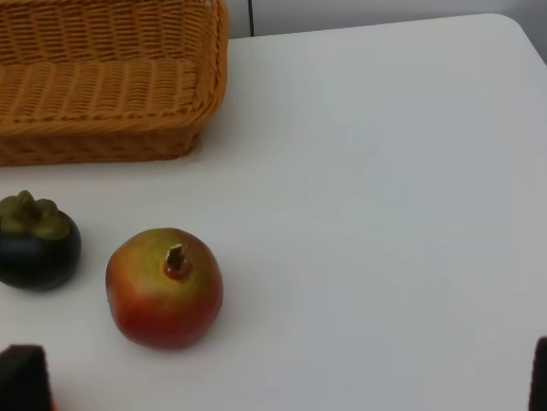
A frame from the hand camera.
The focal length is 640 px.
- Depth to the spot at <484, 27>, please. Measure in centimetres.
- 65.4 centimetres.
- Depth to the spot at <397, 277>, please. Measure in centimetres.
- 44.9 centimetres.
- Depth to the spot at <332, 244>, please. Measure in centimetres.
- 47.2 centimetres.
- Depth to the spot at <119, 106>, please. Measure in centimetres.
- 61.0 centimetres.
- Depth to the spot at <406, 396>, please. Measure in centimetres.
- 38.9 centimetres.
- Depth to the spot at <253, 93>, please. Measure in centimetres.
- 60.1 centimetres.
